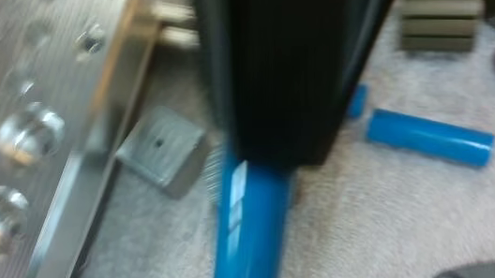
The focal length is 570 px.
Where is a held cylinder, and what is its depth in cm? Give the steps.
Position in the image: (249, 233)
Edges: (217, 226), (283, 233)
Size in the image = √((283 - 217)² + (233 - 226)²) = 66 px
Actual size ≈ 1.6 cm
Depth = focal length × actual size / size in the image = 570 × 1.6 / 66 = 13.8 cm
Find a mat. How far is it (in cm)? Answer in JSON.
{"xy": [391, 229], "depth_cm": 31.4}
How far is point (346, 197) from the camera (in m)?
0.325
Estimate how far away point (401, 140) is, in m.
0.312
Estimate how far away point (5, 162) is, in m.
0.322
